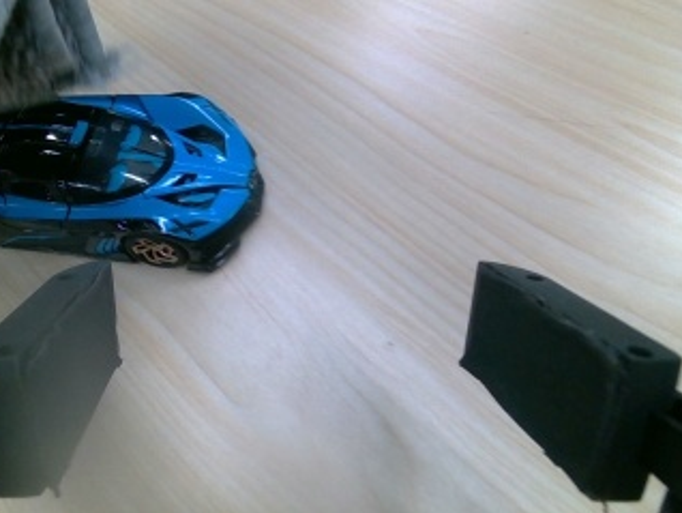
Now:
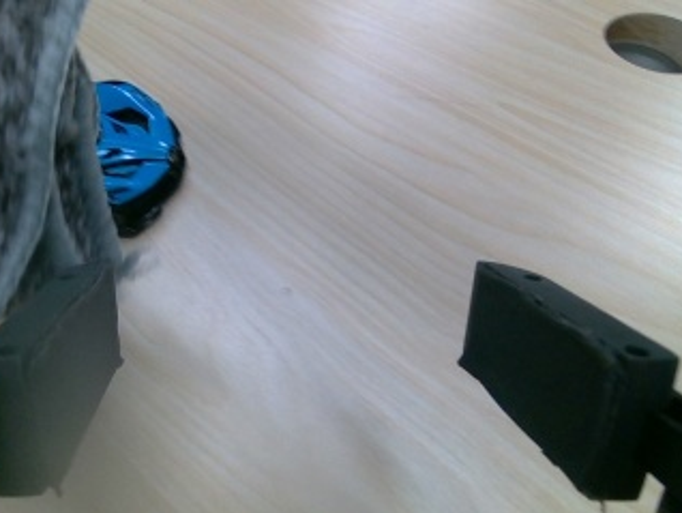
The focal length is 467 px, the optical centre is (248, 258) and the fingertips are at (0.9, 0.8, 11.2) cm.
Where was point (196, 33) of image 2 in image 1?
[263, 36]
